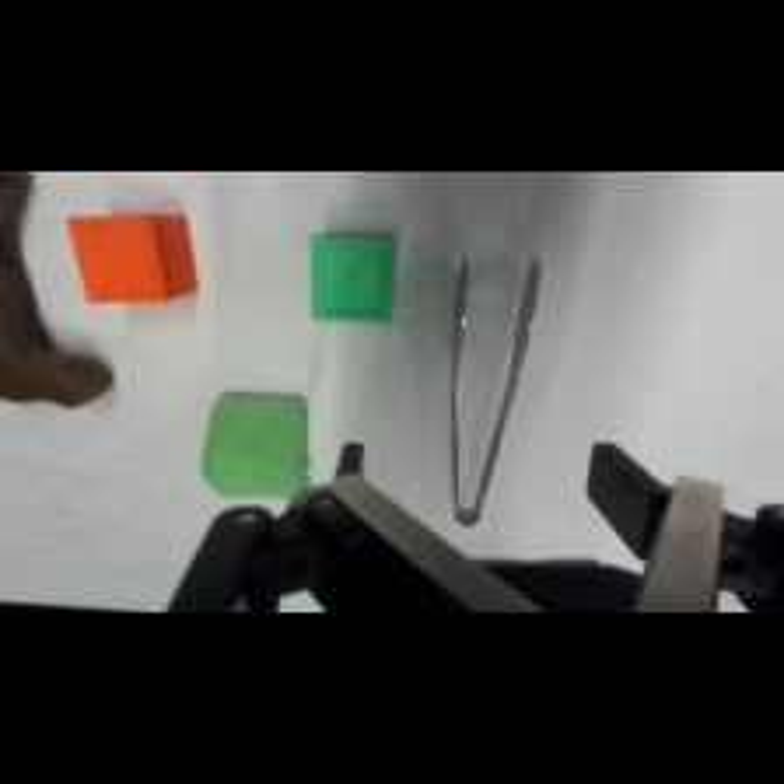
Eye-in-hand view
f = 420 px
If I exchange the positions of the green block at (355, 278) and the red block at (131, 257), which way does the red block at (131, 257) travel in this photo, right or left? right
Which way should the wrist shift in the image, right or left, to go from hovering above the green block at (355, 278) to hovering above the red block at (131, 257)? left
